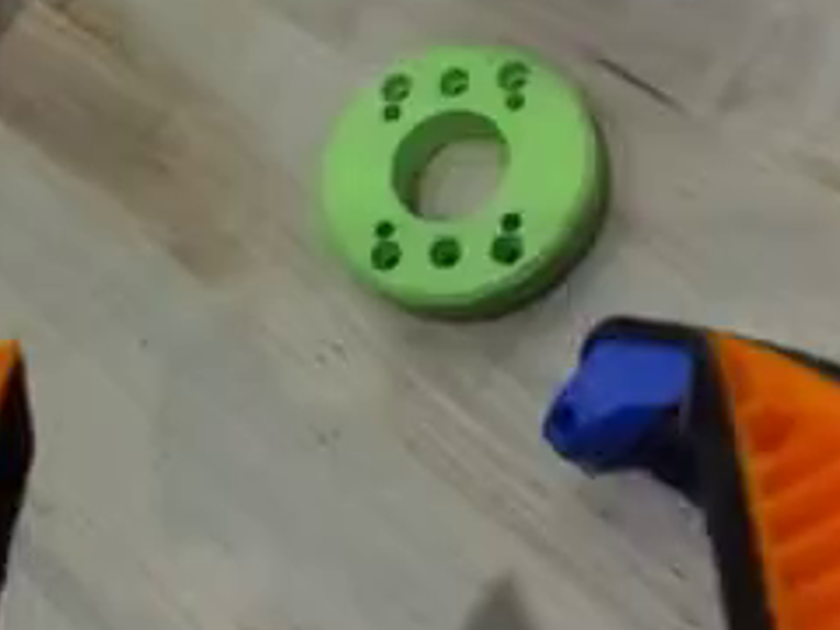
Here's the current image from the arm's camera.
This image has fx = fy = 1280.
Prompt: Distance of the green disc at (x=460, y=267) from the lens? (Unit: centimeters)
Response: About 38.3 centimeters.

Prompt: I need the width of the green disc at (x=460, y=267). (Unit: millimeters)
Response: That'd be about 88 millimeters.

